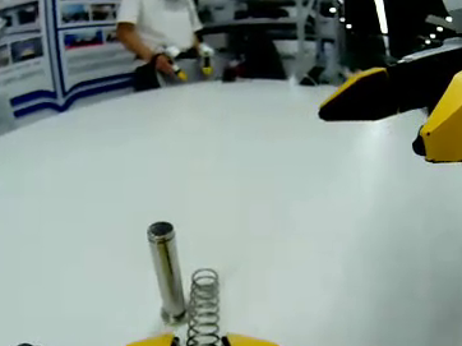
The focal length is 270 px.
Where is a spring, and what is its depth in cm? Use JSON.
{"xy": [203, 312], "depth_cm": 13.8}
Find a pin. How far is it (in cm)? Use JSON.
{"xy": [166, 271], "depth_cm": 11.9}
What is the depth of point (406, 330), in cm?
10.6
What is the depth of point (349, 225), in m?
0.196
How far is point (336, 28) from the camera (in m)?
2.440
